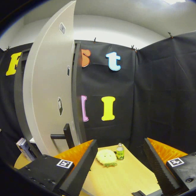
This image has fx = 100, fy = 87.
(1) I'm checking: the small green-labelled bottle at pixel <120, 151> further than 410 millimetres from the camera?
Solution: Yes.
(2) quick check: the spot at pixel <120, 112> or the spot at pixel <174, 63> closer to cam?
Solution: The spot at pixel <174, 63>.
(3) Any idea how far the small green-labelled bottle at pixel <120, 151> is from the spot at pixel <174, 63>? A rough figure will do.
Solution: Around 930 millimetres.
